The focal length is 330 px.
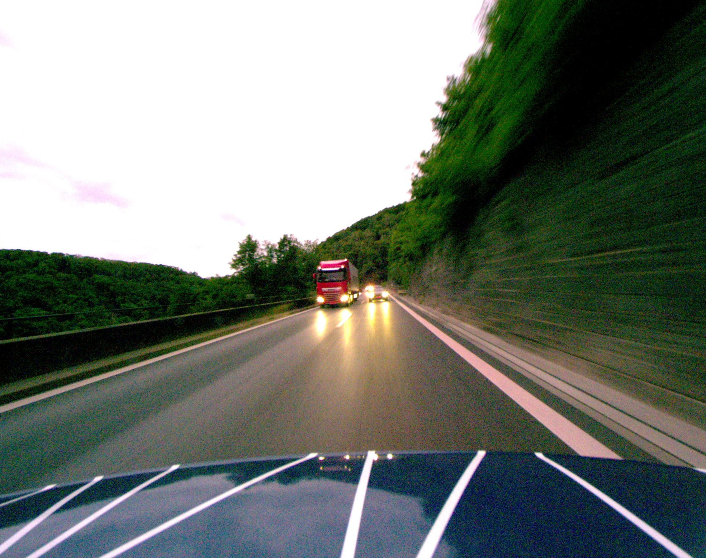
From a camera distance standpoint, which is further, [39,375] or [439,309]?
[439,309]

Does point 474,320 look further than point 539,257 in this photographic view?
Yes

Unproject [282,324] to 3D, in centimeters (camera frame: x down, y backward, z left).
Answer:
(219, -1567, 329)

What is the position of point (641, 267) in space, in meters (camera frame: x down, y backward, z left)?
(-0.14, -3.93, -3.68)

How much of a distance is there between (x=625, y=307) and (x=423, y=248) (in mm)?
23729

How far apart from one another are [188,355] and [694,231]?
1034 centimetres

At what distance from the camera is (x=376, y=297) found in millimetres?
31637

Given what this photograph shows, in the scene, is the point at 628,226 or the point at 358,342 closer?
the point at 628,226

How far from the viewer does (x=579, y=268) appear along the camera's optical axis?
524 centimetres

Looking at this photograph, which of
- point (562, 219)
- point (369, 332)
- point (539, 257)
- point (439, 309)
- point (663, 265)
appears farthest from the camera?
point (439, 309)

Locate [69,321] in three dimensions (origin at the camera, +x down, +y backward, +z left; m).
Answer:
(0.90, -7.23, 5.92)

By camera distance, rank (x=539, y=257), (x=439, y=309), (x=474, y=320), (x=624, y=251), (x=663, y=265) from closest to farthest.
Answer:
(x=663, y=265) < (x=624, y=251) < (x=539, y=257) < (x=474, y=320) < (x=439, y=309)

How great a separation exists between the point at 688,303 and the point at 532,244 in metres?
4.23

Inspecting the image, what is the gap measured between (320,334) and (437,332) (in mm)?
4177

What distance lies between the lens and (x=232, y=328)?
46.1ft

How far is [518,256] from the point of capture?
7843mm

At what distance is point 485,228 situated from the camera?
443 inches

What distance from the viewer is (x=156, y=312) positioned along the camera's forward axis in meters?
9.92

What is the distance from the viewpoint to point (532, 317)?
646cm

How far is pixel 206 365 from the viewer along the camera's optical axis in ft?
25.2

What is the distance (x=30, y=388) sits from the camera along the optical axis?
6087mm

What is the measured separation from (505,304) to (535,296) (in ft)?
4.96

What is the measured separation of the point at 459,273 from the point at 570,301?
8.59m
